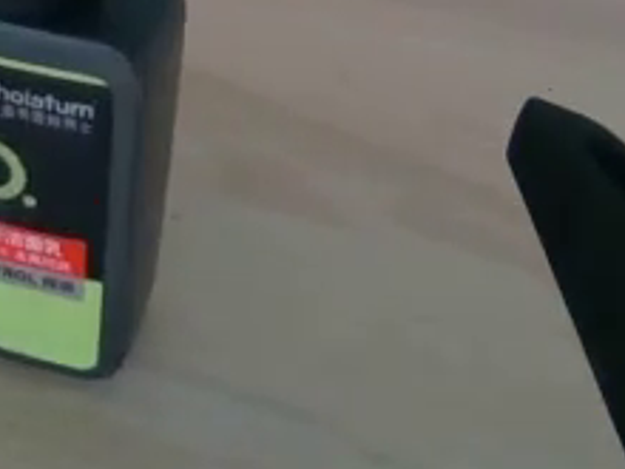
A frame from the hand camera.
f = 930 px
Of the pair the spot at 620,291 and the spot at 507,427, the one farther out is the spot at 507,427.
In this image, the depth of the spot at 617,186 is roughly 10.5 cm.
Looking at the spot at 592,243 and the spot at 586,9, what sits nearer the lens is the spot at 592,243.
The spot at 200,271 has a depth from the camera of 26.7 cm.
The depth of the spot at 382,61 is 36.0 cm.
